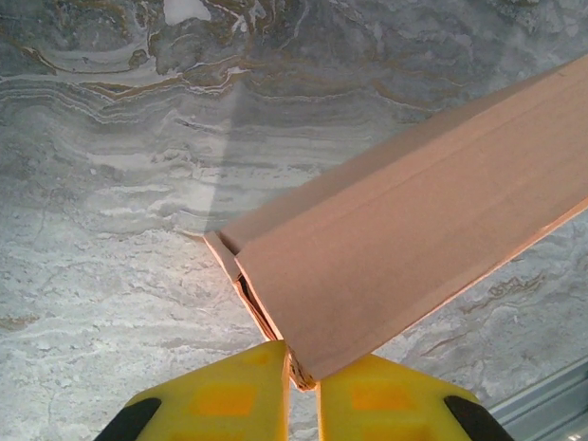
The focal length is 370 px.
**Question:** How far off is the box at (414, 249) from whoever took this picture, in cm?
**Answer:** Close to 10.4 centimetres.

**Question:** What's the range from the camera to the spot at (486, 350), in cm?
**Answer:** The spot at (486, 350) sits about 26.2 centimetres away.

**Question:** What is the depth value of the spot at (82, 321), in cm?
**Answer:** The camera is 17.9 centimetres from the spot at (82, 321).

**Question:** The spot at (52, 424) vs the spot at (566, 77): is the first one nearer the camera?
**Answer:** Nope.

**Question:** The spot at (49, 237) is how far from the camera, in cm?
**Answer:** Somewhere near 17.1 centimetres.

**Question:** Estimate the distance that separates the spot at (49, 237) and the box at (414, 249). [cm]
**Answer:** I get 16.1 centimetres.

